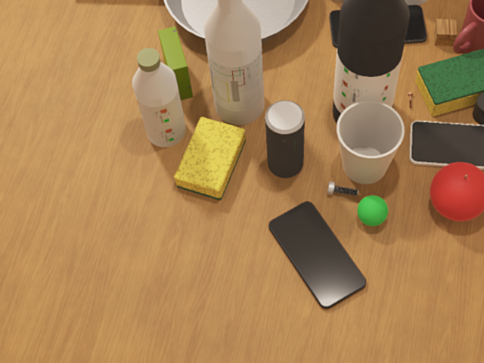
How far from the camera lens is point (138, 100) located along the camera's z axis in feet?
3.921

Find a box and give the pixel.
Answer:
(175, 60)

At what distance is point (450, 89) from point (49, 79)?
24.30 inches

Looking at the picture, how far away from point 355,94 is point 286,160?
13.1 centimetres

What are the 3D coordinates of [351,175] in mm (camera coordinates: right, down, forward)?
(156, -9, 1232)

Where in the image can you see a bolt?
(341, 190)

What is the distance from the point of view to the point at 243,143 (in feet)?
4.179

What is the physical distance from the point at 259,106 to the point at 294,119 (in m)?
0.151

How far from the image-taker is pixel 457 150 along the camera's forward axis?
1254 millimetres

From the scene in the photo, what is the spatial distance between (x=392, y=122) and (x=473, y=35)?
0.729ft

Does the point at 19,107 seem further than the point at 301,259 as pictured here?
Yes

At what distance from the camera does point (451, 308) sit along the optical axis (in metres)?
1.152

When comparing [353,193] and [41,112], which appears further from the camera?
[41,112]

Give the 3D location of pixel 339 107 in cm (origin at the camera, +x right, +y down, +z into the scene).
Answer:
(14.1, -10.8, 124.5)

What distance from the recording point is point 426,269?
1.179 meters

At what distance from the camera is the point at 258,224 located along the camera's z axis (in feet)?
4.014

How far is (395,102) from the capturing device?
4.286 feet

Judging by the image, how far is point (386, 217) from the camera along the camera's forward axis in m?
1.219

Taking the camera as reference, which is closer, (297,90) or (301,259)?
(301,259)
